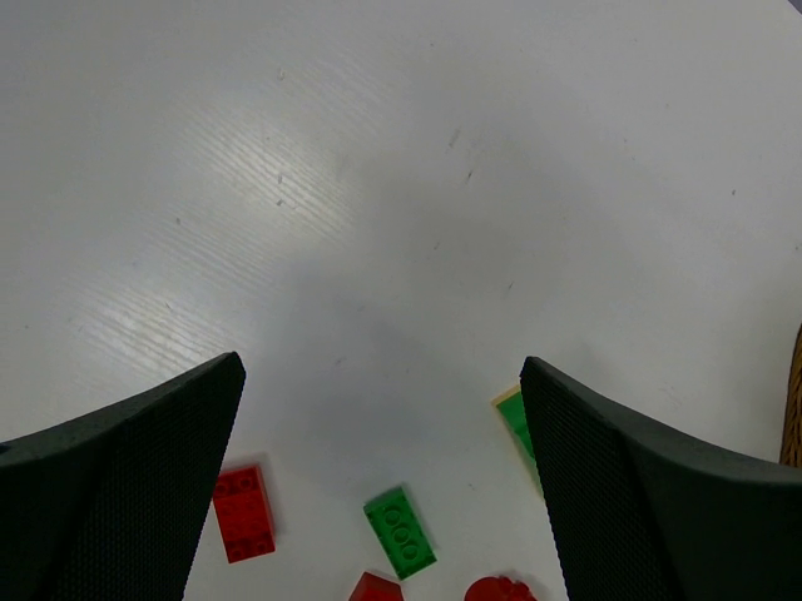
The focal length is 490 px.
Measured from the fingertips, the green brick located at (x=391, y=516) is 10 inches away.
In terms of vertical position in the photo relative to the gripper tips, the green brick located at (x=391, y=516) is further down.
